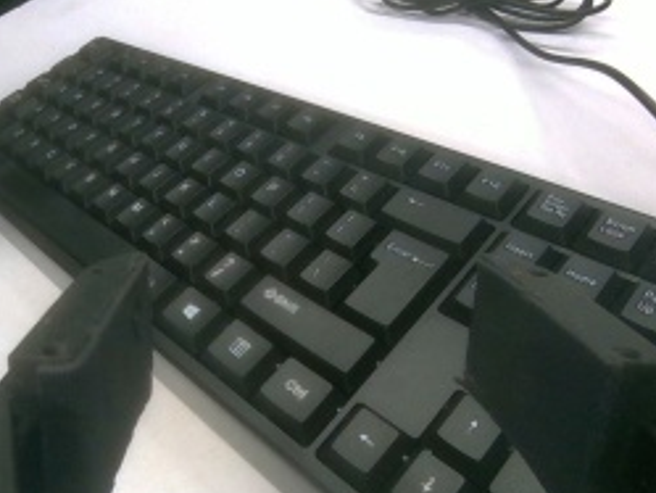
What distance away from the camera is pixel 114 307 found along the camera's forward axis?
7.7 cm

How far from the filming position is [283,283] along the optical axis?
0.619ft

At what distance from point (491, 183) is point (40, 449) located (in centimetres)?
17.1

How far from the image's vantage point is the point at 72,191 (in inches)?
9.66

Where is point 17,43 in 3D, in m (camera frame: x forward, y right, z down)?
(0.418, -0.240, -0.158)

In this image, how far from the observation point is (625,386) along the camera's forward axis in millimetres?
66

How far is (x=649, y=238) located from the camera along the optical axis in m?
0.180

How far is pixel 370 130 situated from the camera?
0.236m

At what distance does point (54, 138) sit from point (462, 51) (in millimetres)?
215

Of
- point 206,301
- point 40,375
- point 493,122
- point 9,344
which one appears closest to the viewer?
point 40,375

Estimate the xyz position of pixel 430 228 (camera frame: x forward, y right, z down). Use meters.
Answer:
(0.194, 0.033, -0.006)

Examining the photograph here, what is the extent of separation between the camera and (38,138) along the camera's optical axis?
0.280 m

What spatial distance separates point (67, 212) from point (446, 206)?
15.7 cm

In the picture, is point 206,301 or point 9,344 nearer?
point 206,301

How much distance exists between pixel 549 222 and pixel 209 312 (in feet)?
0.366

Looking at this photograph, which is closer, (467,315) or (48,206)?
(467,315)

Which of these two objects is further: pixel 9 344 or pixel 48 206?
pixel 48 206

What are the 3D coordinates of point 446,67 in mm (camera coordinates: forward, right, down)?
(300, 59, -91)

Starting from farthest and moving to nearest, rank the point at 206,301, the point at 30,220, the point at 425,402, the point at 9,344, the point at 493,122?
the point at 493,122, the point at 30,220, the point at 9,344, the point at 206,301, the point at 425,402

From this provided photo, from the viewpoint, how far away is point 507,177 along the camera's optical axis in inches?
8.05

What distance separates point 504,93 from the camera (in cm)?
27.6

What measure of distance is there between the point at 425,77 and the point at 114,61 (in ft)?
0.574

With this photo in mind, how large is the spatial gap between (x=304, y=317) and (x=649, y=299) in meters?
0.095
